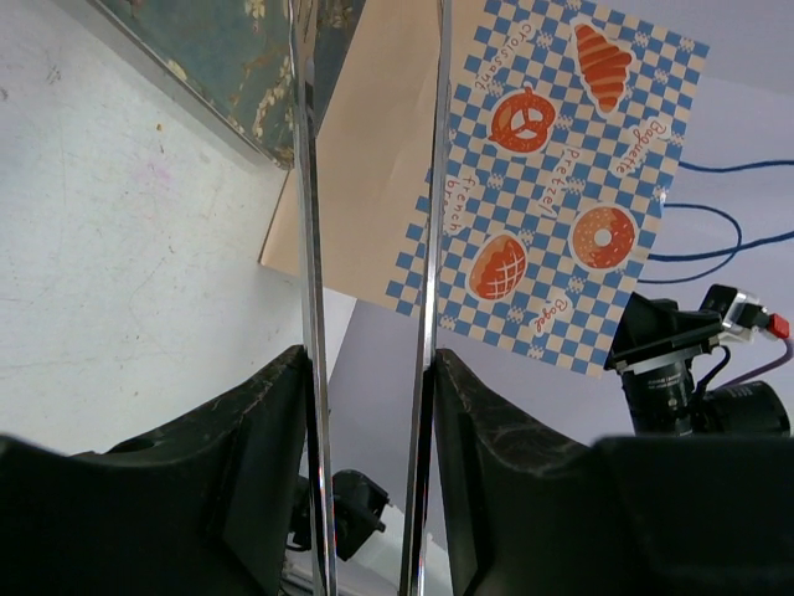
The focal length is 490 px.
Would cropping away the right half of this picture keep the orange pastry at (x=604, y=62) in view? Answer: No
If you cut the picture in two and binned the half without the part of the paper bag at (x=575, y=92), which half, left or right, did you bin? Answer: Left
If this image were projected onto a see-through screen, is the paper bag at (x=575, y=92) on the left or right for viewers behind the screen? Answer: Left
